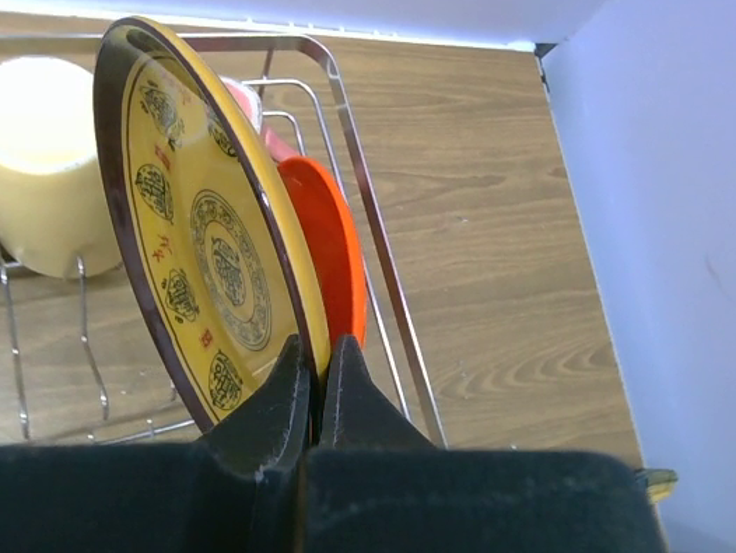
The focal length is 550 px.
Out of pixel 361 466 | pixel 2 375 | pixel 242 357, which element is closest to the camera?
pixel 361 466

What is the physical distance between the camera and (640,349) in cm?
50.0

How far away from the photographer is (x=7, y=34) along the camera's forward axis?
0.346 m

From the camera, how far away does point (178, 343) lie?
21.4 cm

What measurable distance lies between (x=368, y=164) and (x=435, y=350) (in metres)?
0.153

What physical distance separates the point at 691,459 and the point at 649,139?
0.272m

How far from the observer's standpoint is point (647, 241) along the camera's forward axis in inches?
19.14

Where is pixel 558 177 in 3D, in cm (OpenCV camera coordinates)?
(17.3, -9.0, 50.2)

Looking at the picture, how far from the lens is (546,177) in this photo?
0.497 metres

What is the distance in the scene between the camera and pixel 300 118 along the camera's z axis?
1.370ft

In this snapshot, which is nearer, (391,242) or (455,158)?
(391,242)

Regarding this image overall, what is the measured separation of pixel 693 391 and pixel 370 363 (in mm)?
278

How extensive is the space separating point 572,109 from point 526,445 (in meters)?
0.327

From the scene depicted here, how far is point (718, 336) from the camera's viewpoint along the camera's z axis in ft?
1.433

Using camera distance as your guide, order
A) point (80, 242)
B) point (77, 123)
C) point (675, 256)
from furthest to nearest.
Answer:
point (675, 256) > point (80, 242) > point (77, 123)

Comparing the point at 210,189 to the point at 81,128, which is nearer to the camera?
the point at 210,189

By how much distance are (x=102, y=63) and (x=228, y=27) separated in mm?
266

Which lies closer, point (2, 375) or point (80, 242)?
point (80, 242)

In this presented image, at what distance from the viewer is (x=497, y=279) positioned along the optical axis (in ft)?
1.472

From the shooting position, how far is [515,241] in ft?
1.528

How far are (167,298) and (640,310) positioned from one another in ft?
1.411

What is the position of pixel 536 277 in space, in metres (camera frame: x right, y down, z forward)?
(0.140, 0.001, 0.464)

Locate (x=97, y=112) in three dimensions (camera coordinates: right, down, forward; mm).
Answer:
(-97, -58, 191)
